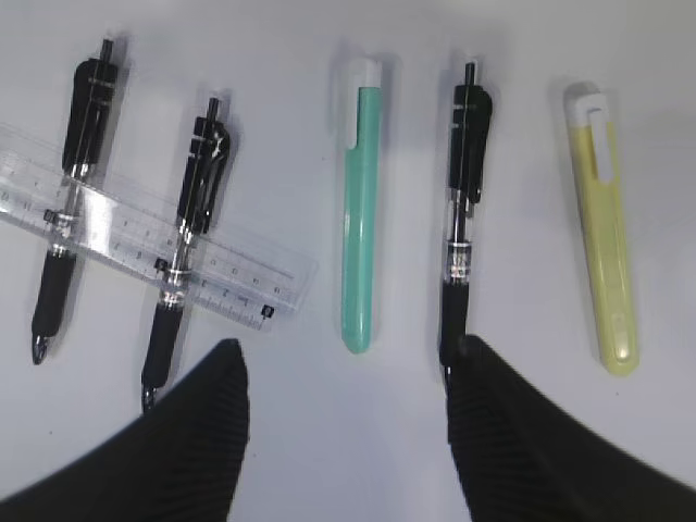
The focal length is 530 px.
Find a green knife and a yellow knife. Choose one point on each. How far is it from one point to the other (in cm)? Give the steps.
Green knife: at (361, 208), depth: about 22.6 cm
Yellow knife: at (604, 228), depth: about 22.9 cm
Difference across the image: about 10.4 cm
Depth difference = 22.9 - 22.6 = 0.3 cm
Straight-line distance = sqrt(difference across the image^2 + depth difference^2) = sqrt(10.4^2 + 0.3^2) = 10.4 cm
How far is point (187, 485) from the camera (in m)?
0.078
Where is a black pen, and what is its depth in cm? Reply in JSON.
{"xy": [462, 238], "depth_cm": 23.2}
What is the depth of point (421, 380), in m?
0.255
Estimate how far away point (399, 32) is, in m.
0.224
